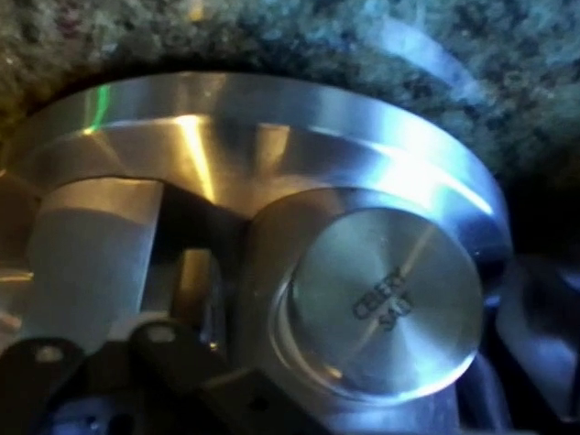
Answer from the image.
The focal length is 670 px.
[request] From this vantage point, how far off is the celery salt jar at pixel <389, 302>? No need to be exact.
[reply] 16 cm
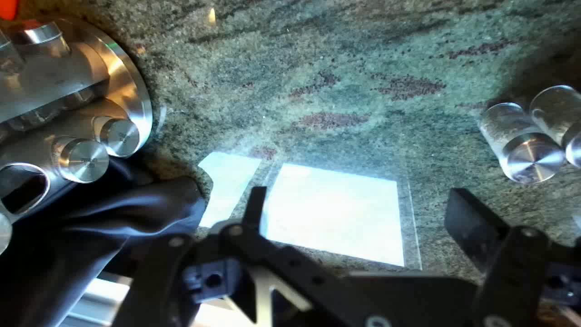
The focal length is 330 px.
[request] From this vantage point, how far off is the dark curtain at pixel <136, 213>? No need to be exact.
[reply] 49 cm
